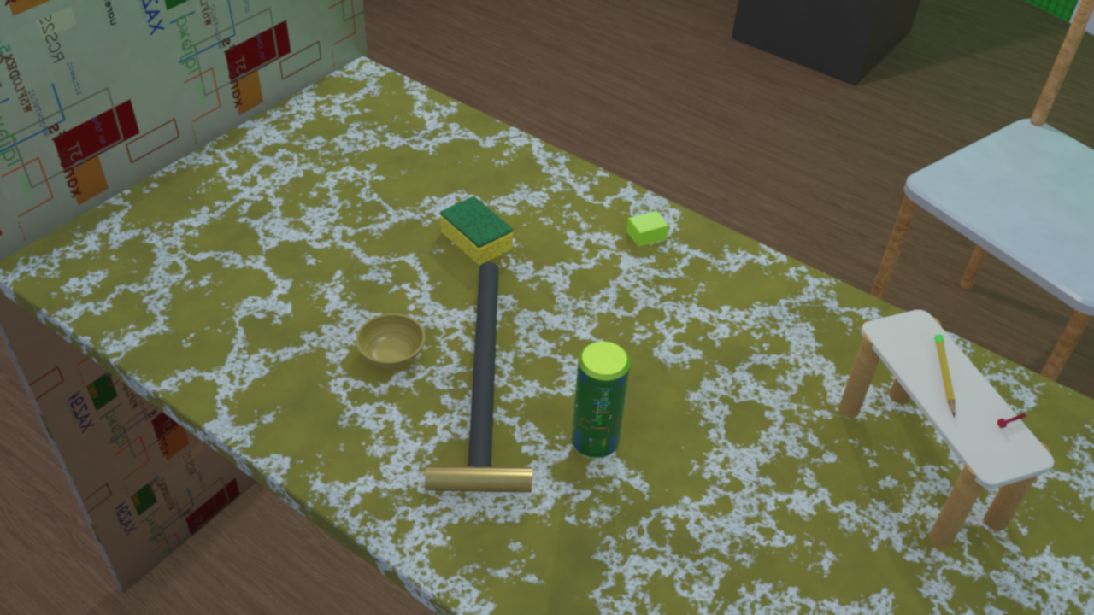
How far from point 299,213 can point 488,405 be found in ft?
1.447

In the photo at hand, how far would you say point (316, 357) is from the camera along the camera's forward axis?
1.221 metres

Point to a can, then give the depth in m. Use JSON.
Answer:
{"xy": [599, 399], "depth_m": 1.059}

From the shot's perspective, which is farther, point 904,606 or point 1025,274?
point 1025,274

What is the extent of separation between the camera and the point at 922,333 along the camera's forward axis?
111.7cm

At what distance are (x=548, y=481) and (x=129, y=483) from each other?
912 millimetres

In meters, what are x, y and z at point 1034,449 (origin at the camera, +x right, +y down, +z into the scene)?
(0.470, 0.137, 1.009)

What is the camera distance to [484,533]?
3.469 feet

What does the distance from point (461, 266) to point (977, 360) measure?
64.5cm

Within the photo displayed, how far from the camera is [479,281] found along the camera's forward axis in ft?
4.262

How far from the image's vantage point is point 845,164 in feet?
9.257

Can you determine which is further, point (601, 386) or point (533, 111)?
point (533, 111)

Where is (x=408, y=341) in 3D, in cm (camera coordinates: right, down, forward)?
(-16.4, 4.0, 123.8)

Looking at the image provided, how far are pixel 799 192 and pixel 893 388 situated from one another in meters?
1.594

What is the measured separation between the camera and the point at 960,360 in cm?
109.0

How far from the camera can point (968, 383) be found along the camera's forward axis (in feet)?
3.504

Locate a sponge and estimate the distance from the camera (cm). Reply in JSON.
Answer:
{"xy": [476, 230], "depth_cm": 134.2}

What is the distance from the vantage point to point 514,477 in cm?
107.8

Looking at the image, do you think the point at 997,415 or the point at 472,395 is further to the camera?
the point at 472,395
